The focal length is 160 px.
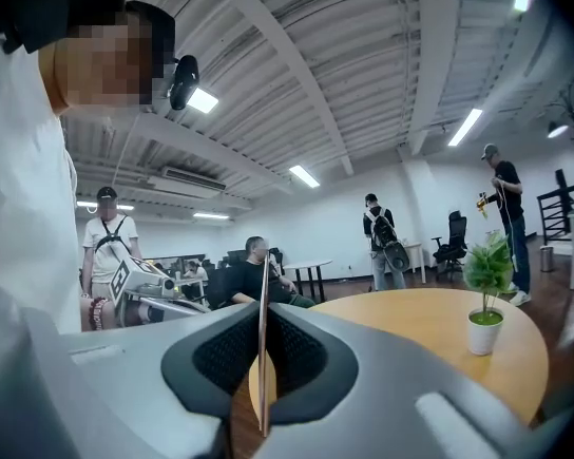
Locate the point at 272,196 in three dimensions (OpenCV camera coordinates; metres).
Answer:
(-0.485, -1.139, 5.437)

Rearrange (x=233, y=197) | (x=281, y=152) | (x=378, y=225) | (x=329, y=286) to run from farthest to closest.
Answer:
(x=233, y=197), (x=329, y=286), (x=281, y=152), (x=378, y=225)

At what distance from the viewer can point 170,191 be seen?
3086mm

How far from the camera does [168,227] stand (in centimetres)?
459.4

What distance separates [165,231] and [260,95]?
502.8 cm

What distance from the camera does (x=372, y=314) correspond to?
2.270ft

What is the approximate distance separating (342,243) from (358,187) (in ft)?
5.209

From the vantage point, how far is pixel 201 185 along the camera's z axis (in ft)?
10.142

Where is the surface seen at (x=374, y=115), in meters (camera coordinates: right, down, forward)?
(1.624, -2.042, 2.381)

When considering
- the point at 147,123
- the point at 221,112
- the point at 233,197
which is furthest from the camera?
the point at 233,197

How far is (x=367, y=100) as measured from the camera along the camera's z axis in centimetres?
203.0

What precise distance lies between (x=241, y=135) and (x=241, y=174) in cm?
144.5

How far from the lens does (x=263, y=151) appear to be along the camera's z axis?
3034 millimetres

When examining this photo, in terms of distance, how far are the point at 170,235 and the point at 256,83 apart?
17.047ft

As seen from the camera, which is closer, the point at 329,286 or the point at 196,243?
the point at 329,286

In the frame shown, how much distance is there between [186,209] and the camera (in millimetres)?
4815

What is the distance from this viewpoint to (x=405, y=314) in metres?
0.593

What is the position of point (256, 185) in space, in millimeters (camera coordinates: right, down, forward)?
(-882, -1326, 4579)

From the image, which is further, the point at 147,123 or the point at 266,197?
the point at 266,197

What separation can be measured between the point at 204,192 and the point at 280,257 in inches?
119.62

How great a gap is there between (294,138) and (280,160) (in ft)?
2.584

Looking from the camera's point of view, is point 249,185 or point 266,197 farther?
point 266,197

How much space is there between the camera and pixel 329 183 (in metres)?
4.513
